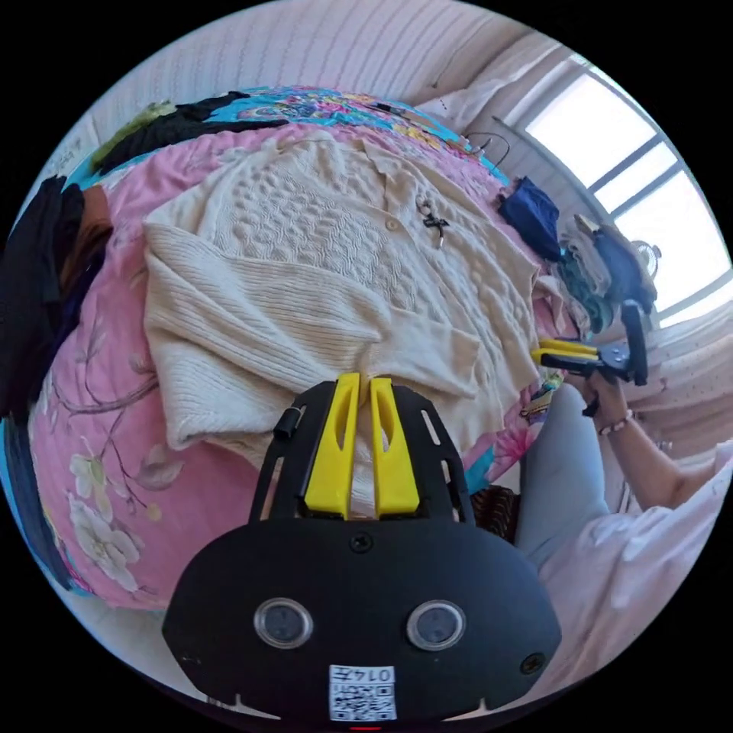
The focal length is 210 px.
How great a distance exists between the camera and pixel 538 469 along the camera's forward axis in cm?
34.3

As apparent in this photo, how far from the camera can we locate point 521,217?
0.454 metres

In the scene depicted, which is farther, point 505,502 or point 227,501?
point 505,502

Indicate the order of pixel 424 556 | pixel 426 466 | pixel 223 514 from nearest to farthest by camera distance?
pixel 424 556 < pixel 426 466 < pixel 223 514

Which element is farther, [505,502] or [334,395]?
[505,502]

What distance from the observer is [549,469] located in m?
0.322

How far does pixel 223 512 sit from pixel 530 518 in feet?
1.601

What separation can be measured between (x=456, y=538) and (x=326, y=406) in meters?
0.073

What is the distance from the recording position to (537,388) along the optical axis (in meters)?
0.329

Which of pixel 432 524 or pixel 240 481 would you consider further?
pixel 240 481

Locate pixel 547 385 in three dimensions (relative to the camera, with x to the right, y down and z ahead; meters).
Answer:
(0.358, 0.024, 0.345)

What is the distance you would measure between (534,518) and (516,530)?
0.148ft

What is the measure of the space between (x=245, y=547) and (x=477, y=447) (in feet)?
0.931

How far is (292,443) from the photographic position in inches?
3.05

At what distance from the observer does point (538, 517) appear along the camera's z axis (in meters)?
0.273

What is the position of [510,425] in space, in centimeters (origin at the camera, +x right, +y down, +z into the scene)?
(21.9, 8.1, 28.9)

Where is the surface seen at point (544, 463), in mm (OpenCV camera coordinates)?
(367, 190, 341)

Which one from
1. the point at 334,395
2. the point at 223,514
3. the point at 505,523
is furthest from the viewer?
the point at 505,523

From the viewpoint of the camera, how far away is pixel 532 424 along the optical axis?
292mm

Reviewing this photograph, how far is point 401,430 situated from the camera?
0.086 m

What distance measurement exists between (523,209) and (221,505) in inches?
36.29

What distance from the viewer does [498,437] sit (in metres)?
0.277
